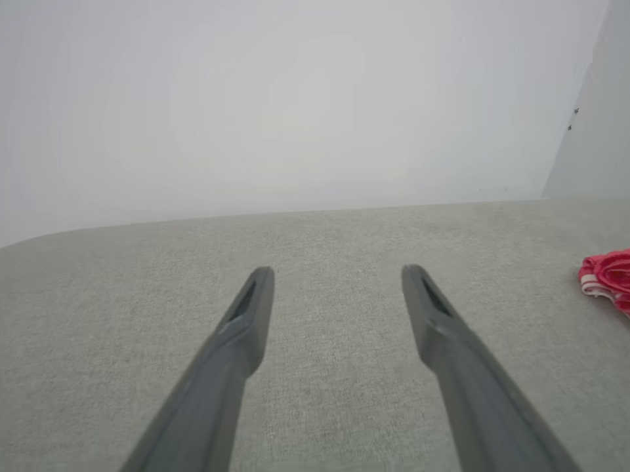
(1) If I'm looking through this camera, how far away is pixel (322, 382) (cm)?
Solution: Approx. 22.3 cm.
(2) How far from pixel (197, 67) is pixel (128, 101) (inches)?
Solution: Approx. 4.7 in.
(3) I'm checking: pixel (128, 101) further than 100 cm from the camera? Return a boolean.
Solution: False
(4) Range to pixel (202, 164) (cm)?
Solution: Approx. 57.1 cm.
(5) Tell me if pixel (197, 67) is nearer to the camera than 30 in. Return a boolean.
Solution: True
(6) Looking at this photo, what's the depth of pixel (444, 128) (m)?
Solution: Approx. 0.620 m.
